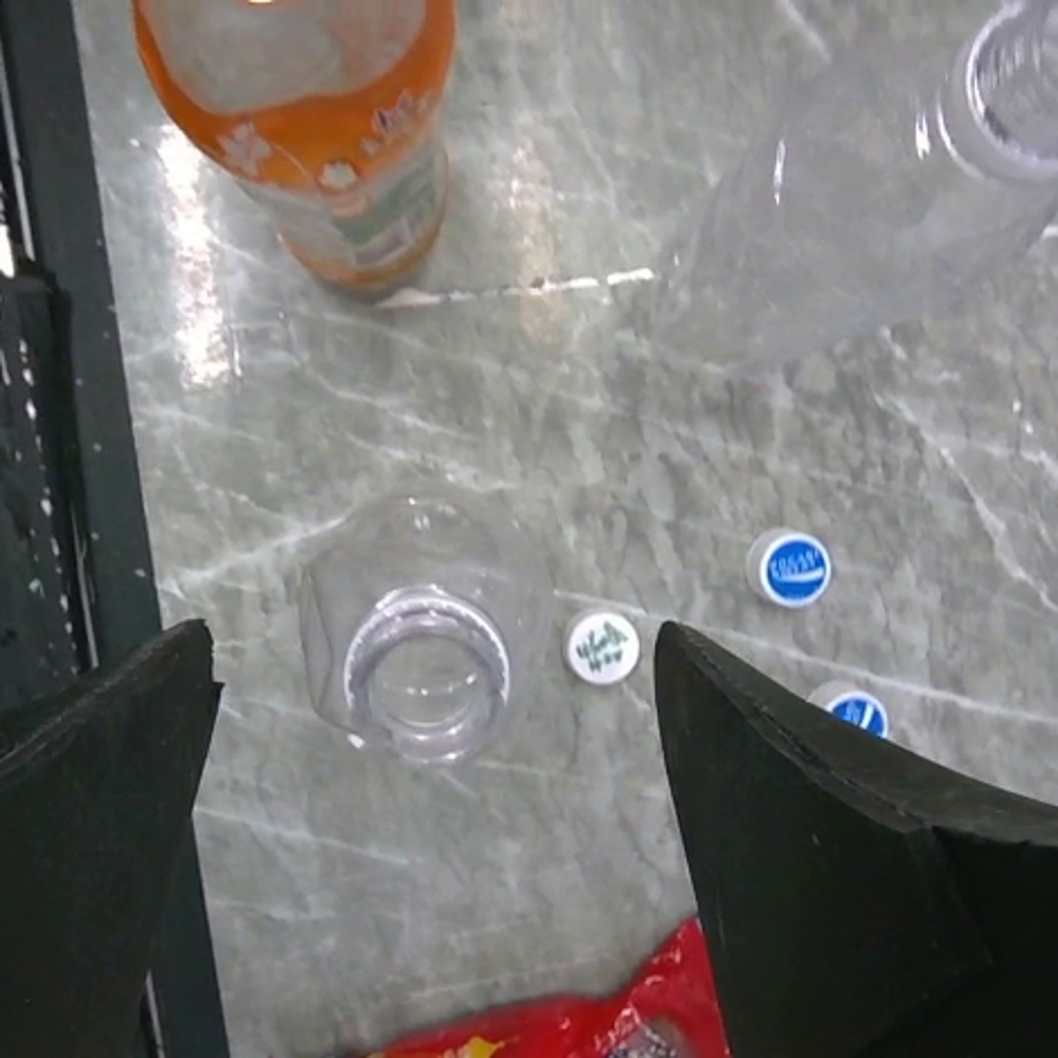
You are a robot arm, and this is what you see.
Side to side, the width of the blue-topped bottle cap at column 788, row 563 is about 32 mm.
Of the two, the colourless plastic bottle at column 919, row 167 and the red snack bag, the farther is the red snack bag.
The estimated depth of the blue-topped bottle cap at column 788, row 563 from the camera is 352 mm.
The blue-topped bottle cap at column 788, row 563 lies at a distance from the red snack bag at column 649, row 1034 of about 199 mm.
